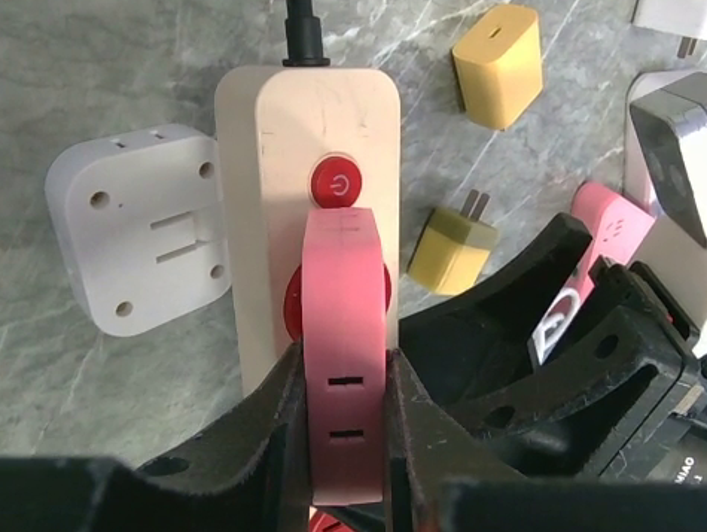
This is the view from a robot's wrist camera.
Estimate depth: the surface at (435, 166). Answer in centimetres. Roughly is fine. 31 centimetres.
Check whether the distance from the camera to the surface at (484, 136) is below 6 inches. No.
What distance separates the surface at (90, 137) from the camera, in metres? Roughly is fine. 0.18 metres.
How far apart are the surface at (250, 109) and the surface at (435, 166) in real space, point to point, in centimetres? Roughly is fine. 18 centimetres.
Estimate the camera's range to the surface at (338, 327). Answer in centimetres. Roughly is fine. 12 centimetres.
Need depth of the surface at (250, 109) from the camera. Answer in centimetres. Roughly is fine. 15 centimetres.
